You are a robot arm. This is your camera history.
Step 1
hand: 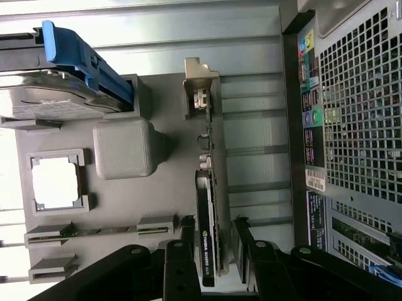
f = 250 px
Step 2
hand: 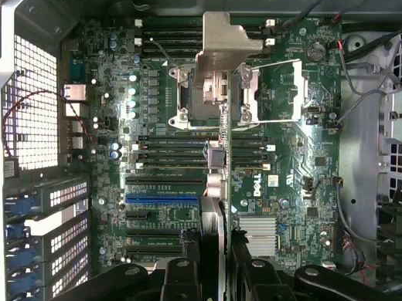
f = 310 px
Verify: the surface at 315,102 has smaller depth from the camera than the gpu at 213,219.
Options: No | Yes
No
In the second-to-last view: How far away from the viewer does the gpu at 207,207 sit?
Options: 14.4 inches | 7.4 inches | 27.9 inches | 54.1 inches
7.4 inches
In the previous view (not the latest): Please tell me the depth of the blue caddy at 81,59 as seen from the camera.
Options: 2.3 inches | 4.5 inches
4.5 inches
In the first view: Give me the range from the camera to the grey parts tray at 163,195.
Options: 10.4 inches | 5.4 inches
10.4 inches
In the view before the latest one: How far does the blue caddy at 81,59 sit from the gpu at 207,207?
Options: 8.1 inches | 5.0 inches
5.0 inches
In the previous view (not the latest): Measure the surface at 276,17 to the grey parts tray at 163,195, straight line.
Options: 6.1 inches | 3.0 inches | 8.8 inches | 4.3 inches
8.8 inches
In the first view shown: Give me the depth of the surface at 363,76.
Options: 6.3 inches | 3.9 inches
6.3 inches
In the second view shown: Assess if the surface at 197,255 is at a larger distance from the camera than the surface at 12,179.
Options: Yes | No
No
